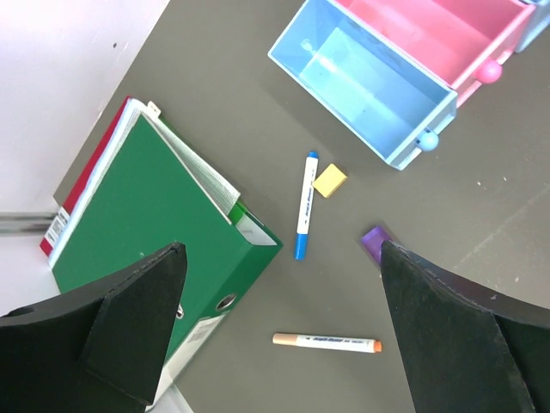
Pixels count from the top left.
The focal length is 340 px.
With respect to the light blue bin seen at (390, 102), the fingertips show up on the left side of the frame.
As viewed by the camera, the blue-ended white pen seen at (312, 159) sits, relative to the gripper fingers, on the right.
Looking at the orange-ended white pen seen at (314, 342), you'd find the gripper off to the left in this shot.
